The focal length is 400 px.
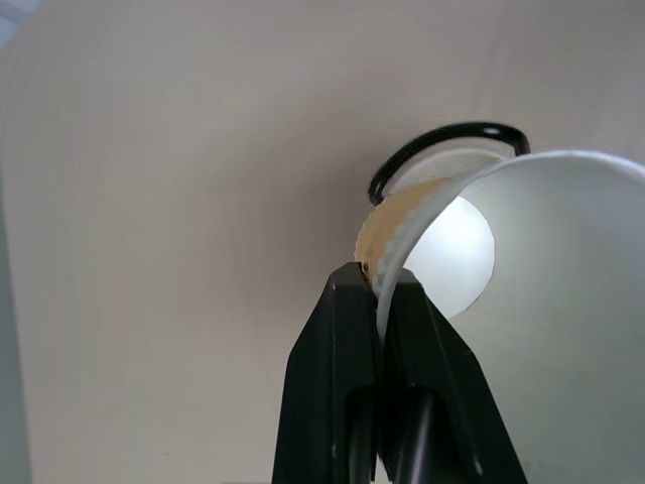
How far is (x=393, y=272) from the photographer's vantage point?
72 mm

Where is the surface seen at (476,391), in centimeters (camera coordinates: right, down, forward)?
(2.4, 2.3, 6.1)

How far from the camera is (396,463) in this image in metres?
0.065

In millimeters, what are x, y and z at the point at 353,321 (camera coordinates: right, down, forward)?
(5, 13, 67)

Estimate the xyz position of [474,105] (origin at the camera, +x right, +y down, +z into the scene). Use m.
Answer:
(0.102, -0.094, 0.265)

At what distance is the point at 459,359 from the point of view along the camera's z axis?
0.064 m

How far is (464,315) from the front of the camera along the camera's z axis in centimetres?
15.7

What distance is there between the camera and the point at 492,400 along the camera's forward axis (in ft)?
0.198

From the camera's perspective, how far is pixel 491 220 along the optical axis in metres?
0.149

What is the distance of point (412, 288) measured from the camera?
0.073 metres

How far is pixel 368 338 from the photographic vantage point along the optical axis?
0.211 feet

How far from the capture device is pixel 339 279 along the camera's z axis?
77 millimetres
